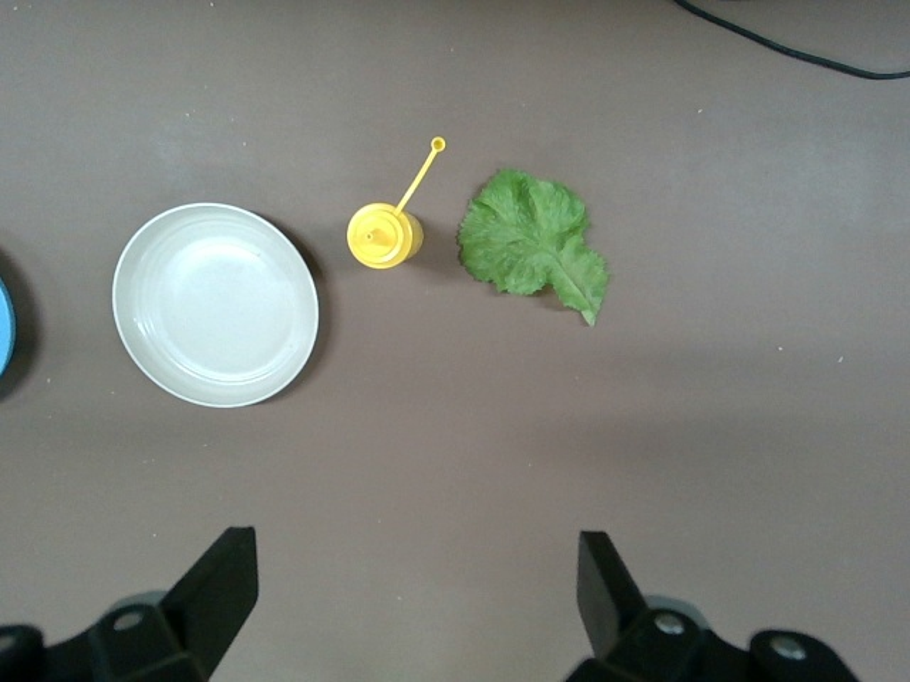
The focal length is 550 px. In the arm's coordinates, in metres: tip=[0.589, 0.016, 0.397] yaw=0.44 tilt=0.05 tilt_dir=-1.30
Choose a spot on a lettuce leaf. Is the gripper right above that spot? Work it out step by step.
Lettuce leaf: pixel (522, 245)
Spot straight below the gripper: (447, 338)
Gap right in the picture ≈ 0.073 m
Gap up in the picture ≈ 0.092 m
Picture right, in the arm's axes = (cos(yaw), sin(yaw)) = (cos(0.44), sin(0.44)) = (0.905, 0.426)
Picture up, in the arm's axes = (-sin(yaw), cos(yaw)) = (-0.426, 0.905)
Move = gap right × picture right + gap up × picture up = 0.073 × (0.905, 0.426) + 0.092 × (-0.426, 0.905) = (0.027, 0.114) m
Target = tip + move = (0.589, 0.016) + (0.027, 0.114) = (0.616, 0.130) m
Distance to move = √(0.027² + 0.114²) = 0.117 m
Lined up (within 0.02 m)? 0.117 ≥ 0.02, so no
